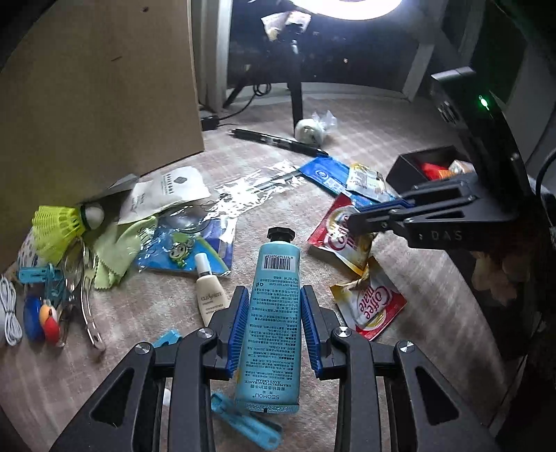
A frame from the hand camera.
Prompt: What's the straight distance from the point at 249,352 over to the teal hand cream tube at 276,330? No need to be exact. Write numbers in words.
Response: Two centimetres

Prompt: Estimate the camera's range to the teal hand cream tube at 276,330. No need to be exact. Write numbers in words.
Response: Ten centimetres

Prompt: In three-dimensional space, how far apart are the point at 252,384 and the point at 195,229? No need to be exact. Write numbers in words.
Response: Fourteen centimetres

